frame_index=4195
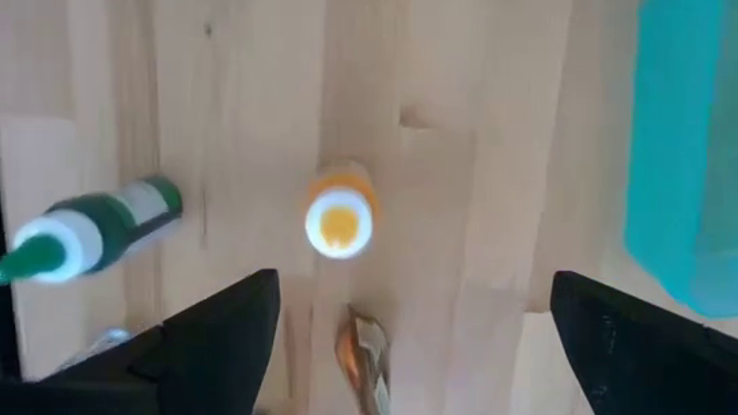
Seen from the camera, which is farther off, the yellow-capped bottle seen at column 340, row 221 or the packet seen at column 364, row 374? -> the packet
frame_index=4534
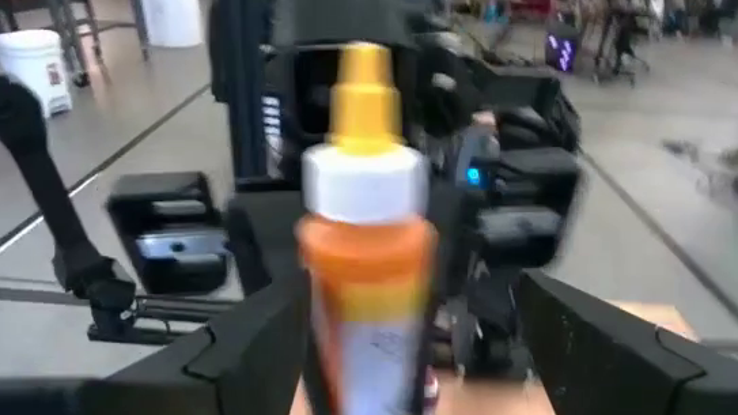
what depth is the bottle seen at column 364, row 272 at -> 11.0 cm
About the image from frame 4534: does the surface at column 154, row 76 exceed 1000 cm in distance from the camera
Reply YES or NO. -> NO
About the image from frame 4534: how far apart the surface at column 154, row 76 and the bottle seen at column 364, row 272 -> 535.4 cm
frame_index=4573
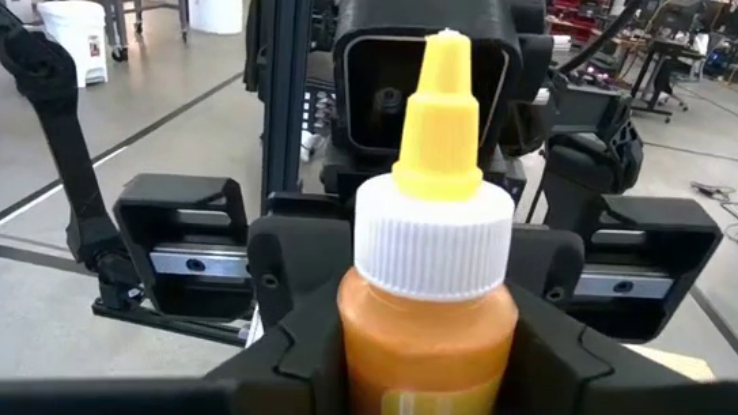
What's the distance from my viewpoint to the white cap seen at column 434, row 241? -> 6.7 cm
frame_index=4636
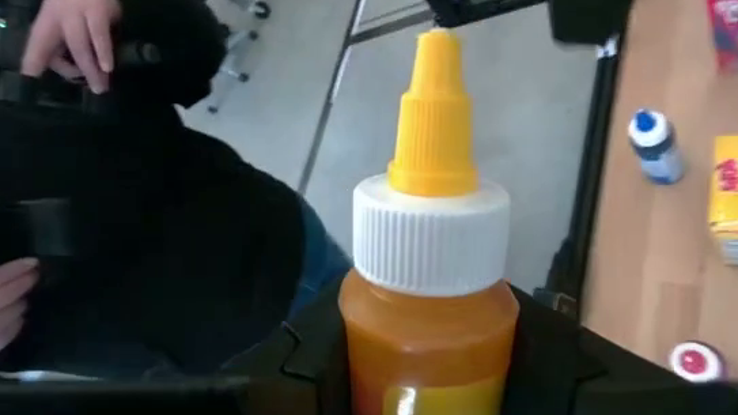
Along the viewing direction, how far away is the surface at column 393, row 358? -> 7.0 cm
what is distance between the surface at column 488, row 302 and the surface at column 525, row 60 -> 167.6 cm
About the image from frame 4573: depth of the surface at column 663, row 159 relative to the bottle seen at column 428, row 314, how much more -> 412.5 cm
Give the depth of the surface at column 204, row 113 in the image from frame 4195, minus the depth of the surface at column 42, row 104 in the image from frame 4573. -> -28.8 cm
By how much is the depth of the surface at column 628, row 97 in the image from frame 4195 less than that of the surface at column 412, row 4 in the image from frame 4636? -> 194.9 cm
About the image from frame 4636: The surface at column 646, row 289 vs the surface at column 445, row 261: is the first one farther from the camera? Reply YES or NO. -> YES
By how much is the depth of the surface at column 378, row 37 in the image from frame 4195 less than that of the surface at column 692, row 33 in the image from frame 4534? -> 558.7 cm
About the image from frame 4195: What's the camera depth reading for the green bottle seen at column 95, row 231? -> 18.7 cm
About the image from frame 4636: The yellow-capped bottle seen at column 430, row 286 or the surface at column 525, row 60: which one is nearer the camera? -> the yellow-capped bottle seen at column 430, row 286
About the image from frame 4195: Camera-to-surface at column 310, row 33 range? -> 25.2 cm
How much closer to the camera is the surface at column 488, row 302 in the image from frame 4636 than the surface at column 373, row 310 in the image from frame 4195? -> 21.6 cm
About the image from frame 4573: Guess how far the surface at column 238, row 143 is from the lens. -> 324.0 cm
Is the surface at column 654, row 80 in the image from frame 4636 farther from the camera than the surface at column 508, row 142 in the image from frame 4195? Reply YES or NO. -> YES
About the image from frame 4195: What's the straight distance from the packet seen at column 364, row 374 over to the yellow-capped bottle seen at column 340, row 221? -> 8.4 cm
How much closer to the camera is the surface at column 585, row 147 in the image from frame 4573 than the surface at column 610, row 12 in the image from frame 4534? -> 480.9 cm
